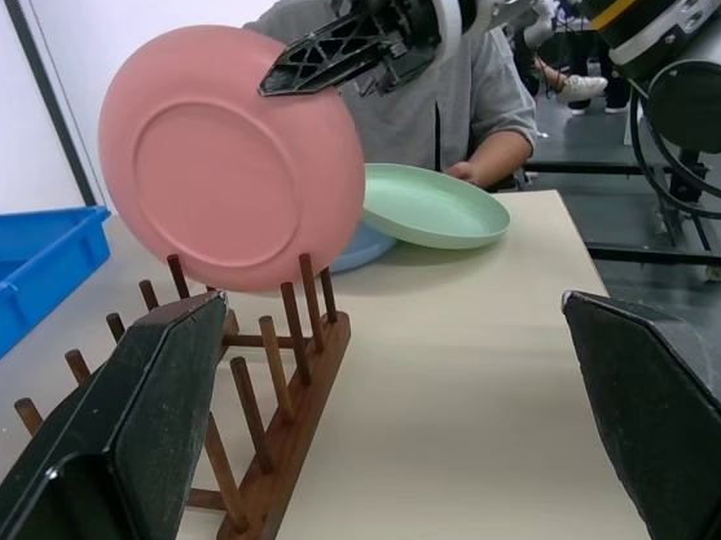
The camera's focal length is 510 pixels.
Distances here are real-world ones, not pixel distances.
the point at column 488, row 144–the point at column 479, row 1 distance: 27.6in
the point at column 342, row 231–the point at column 268, row 539 distance: 7.2in
the point at column 5, row 341–the point at column 602, row 434 distance: 19.7in
the point at column 5, row 341 distance from viewpoint: 17.3in
the point at column 488, row 144 depth (from camera): 38.3in
range to the point at column 602, row 434: 3.5in
the point at column 438, row 359 range from camera: 14.5in
